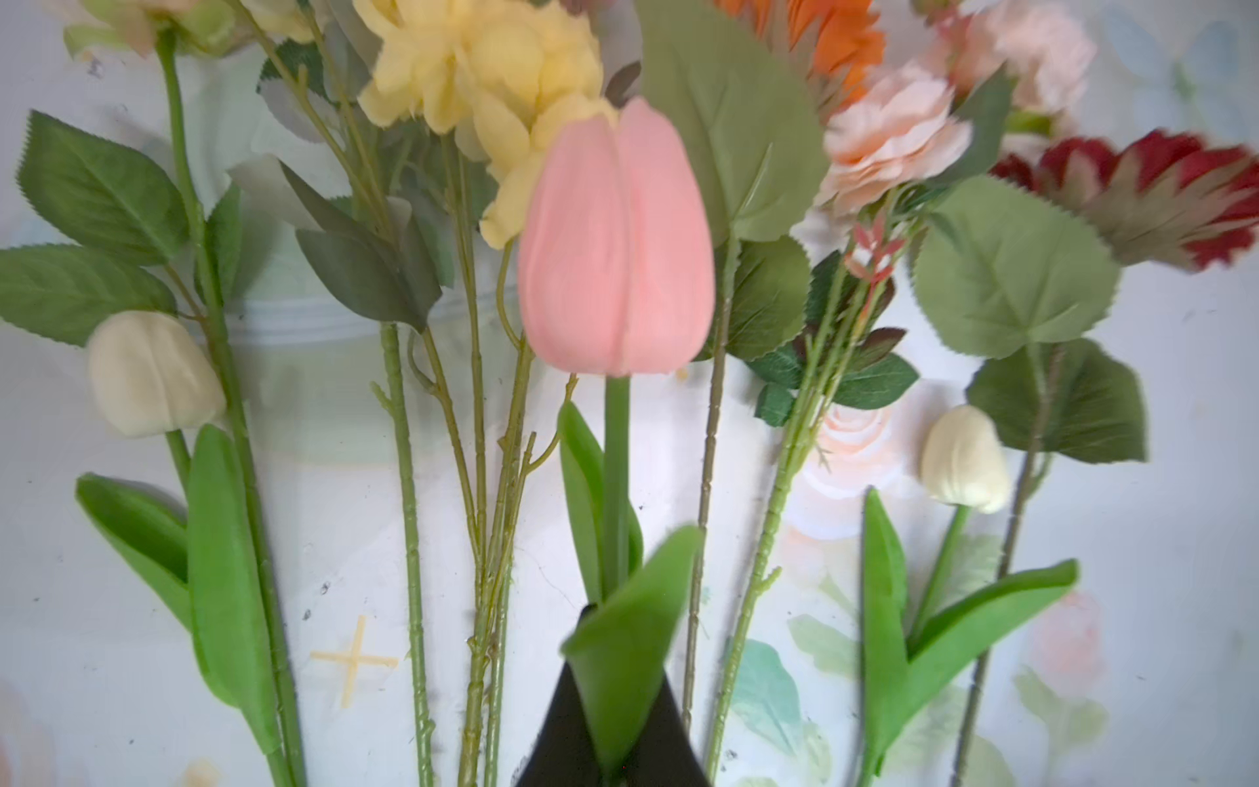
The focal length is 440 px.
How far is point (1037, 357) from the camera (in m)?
0.209
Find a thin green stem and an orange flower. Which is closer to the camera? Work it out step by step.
Thin green stem: at (941, 569), depth ≈ 19.8 cm
Orange flower: at (819, 34), depth ≈ 16.1 cm
Comparison: 16.1 < 19.8
Closer: orange flower
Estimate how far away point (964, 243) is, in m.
0.217
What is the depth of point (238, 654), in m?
0.161
